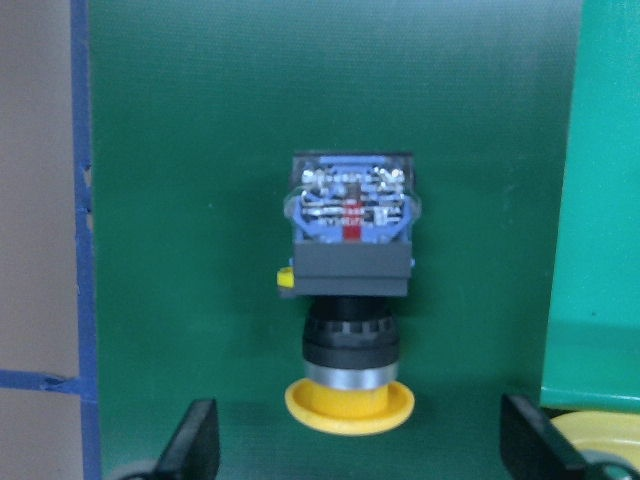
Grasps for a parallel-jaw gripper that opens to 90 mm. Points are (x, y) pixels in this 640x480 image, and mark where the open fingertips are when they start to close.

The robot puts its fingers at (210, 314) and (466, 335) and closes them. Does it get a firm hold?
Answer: Yes

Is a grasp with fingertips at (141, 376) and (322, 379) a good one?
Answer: No

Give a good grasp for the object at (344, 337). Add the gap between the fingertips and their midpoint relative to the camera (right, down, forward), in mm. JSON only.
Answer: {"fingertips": [[245, 280], [435, 283]], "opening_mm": 58, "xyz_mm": [6, 13, 143]}

